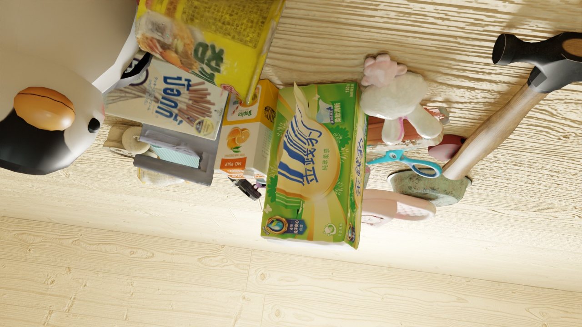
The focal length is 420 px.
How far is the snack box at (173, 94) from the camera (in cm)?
50.2
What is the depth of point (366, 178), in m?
0.780
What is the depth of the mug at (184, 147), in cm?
57.1
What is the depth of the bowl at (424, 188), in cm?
80.9
